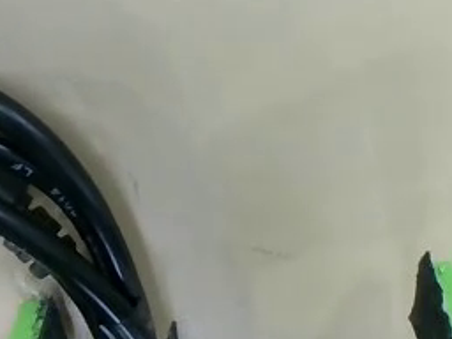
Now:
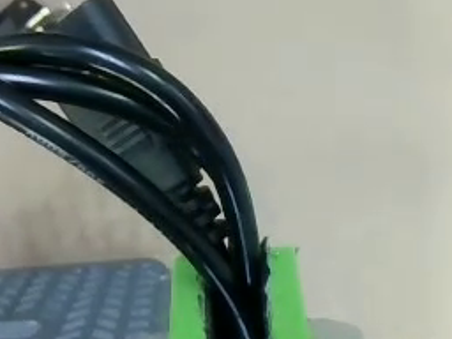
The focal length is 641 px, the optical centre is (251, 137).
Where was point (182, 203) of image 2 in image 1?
on the gripper
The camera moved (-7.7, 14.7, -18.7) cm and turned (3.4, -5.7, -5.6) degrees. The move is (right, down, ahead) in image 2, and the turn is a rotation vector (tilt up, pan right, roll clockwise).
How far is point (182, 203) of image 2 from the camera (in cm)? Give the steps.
In image 1: it moves with the camera, so can't triangulate
Depth by eye ≈ 14.2 cm
